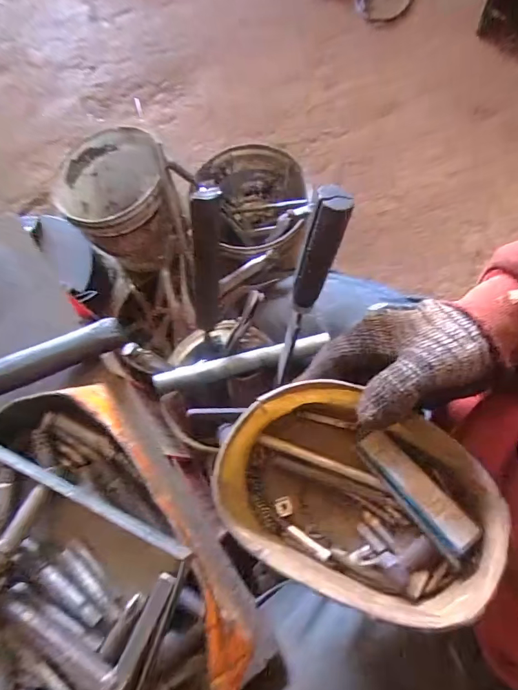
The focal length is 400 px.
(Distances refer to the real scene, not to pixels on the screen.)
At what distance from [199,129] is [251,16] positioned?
0.35 metres

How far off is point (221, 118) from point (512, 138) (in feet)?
1.96

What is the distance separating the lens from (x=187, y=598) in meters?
0.27

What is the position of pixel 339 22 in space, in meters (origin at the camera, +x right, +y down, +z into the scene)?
(0.180, -0.722, 0.904)

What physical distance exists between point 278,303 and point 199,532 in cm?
31.5

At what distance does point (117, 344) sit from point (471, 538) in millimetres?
349

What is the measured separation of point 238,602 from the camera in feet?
1.13

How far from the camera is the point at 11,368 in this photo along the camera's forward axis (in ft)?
1.27

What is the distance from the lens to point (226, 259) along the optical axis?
2.041 feet

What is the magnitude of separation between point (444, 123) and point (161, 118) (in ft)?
1.97

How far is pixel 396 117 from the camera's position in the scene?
2.826 ft

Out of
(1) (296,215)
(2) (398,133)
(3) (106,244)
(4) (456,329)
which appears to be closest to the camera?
(4) (456,329)

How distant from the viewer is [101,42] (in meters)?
0.97

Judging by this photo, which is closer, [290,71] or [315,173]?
[315,173]

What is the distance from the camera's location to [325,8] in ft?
3.07

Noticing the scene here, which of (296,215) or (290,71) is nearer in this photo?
(296,215)

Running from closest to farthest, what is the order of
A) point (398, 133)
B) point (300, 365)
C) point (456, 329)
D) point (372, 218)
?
point (456, 329)
point (300, 365)
point (372, 218)
point (398, 133)

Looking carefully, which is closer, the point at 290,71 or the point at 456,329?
the point at 456,329

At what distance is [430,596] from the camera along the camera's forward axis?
0.28 metres

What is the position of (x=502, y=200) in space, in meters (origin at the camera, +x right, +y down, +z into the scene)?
(0.464, -0.277, 0.771)

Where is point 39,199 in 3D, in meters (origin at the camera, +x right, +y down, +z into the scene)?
(-0.454, -0.300, 0.833)

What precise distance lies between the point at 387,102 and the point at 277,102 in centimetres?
23.5

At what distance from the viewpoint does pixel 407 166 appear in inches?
32.26
